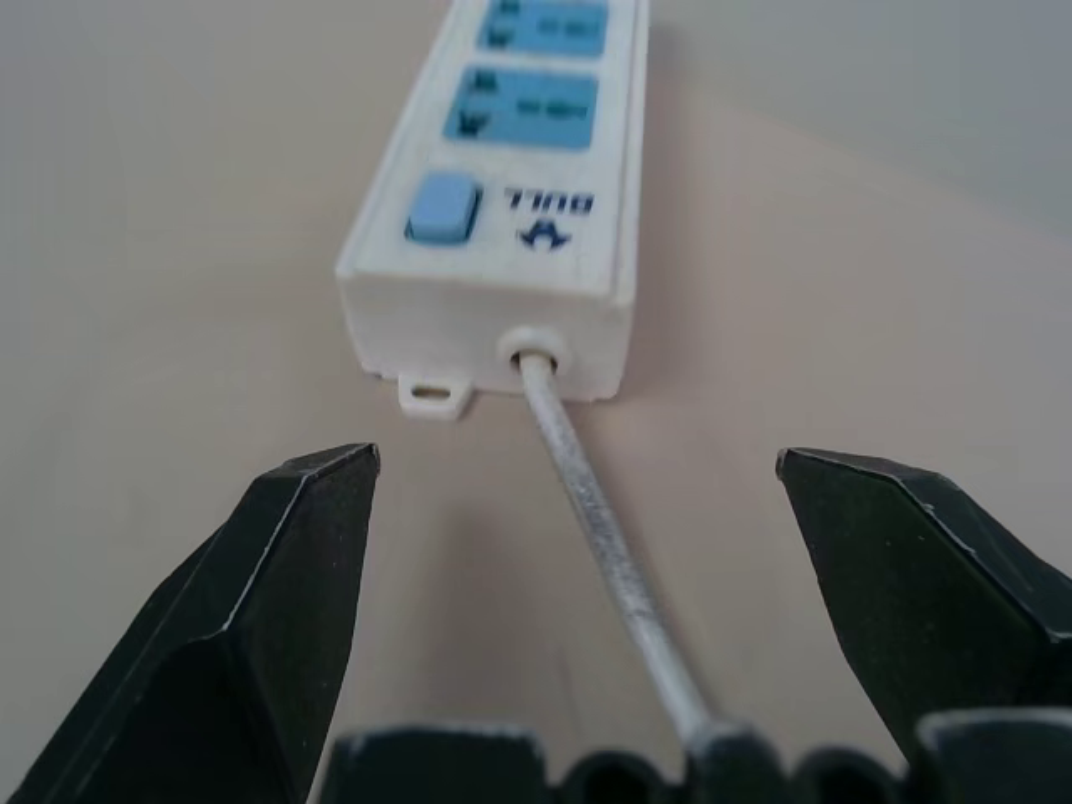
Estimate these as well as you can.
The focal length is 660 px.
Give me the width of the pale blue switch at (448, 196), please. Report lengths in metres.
0.014 m
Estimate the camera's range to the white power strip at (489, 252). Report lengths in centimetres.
14.0 cm
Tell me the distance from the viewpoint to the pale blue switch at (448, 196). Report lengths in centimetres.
14.5 cm
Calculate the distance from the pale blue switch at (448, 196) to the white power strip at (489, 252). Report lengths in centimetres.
1.7 cm
